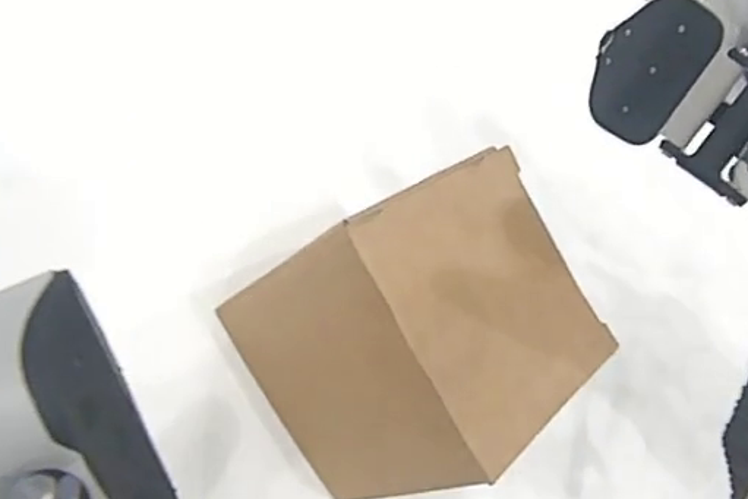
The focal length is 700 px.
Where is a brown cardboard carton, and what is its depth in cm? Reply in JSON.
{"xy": [414, 344], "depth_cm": 18.9}
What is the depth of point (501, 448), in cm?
19.7
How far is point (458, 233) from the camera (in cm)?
20.9
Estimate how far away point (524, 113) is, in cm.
39.9
